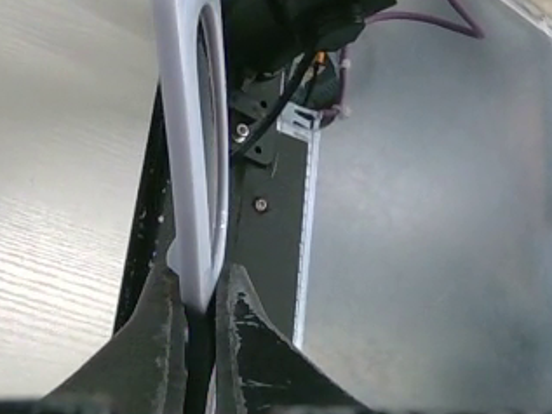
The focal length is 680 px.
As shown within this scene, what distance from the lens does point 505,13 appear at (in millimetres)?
832

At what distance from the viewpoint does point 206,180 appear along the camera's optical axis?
0.117 meters

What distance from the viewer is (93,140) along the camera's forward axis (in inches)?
17.02

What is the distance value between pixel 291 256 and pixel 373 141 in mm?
155

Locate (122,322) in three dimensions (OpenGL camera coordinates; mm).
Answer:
(-95, -71, -414)

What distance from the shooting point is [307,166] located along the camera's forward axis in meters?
0.545

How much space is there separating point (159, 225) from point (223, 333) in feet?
1.156

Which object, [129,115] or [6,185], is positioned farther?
[129,115]

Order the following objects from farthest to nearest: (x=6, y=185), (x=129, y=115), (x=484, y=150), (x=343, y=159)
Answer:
(x=484, y=150), (x=343, y=159), (x=129, y=115), (x=6, y=185)

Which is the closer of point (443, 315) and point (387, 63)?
point (443, 315)

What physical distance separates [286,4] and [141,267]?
7.62 inches

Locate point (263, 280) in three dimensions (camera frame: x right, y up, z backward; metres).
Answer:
(-0.009, -0.052, -0.484)

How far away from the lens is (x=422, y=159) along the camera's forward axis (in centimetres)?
64.4

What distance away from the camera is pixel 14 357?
0.363m

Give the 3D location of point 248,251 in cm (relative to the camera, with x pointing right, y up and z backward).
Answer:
(-2.0, -3.1, -48.2)

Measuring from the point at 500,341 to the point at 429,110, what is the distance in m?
0.226

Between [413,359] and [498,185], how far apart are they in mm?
241

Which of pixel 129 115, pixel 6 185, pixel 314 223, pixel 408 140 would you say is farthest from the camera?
pixel 408 140

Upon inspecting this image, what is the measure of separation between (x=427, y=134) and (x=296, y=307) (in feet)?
0.820

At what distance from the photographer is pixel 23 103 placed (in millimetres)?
408

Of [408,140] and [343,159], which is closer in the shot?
[343,159]

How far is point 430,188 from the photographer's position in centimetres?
64.0

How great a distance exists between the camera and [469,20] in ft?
2.535
